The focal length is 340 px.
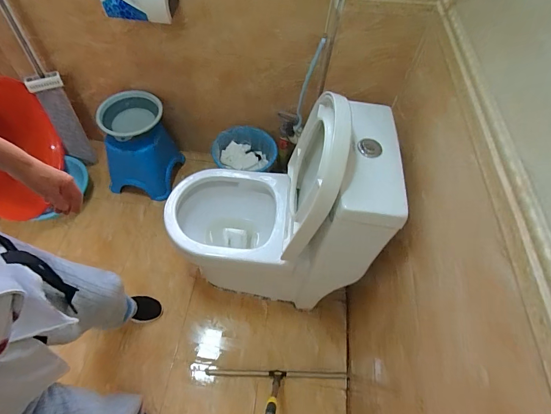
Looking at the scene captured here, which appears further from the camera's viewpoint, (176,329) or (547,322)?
(176,329)

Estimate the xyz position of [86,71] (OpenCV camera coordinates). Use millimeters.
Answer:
(-801, -570, 1350)

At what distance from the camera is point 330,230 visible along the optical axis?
0.813 m

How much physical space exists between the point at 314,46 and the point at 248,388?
3.978ft

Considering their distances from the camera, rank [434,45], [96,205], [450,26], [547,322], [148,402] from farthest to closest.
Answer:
[96,205] → [148,402] → [434,45] → [450,26] → [547,322]

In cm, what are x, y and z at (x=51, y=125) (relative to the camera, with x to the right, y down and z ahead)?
(-97.6, -35.4, 138.8)

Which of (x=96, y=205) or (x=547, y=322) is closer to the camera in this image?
(x=547, y=322)

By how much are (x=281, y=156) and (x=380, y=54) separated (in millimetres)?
643

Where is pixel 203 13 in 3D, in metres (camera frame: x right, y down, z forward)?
(-0.257, -0.675, 1.136)

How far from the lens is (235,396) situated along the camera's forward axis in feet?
3.726

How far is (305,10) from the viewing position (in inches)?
43.28

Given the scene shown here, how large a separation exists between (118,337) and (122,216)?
573mm

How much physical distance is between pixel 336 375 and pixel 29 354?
1036mm

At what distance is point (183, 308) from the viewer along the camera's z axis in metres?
1.299

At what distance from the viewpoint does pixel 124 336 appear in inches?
46.75

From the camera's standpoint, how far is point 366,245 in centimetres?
83.3

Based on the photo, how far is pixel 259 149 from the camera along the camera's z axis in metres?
1.507

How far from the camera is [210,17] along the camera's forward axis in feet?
3.758

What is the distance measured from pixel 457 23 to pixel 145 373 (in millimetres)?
1368

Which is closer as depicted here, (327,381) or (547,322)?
(547,322)

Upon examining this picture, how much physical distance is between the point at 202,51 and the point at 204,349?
1123 millimetres

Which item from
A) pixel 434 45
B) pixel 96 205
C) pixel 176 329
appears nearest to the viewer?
pixel 434 45

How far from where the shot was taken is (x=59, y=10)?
117.0cm
